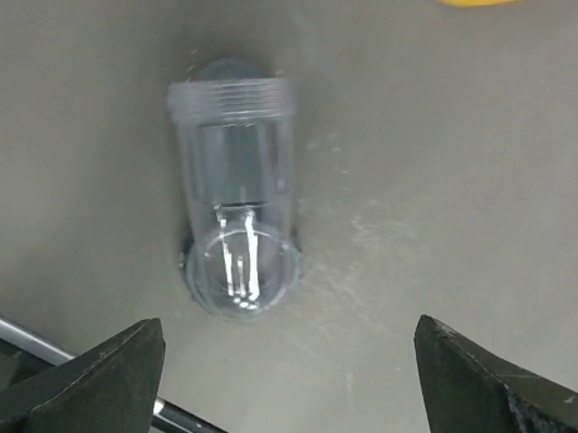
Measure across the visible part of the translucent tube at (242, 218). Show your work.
Real size ≈ 12.9 cm
Endpoints: (228, 59), (252, 317)
Apparent size = sqrt((252 - 228)^2 + (317 - 59)^2) = 259 px
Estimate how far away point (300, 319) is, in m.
0.299
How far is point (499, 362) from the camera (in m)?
0.108
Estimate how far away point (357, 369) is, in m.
0.318
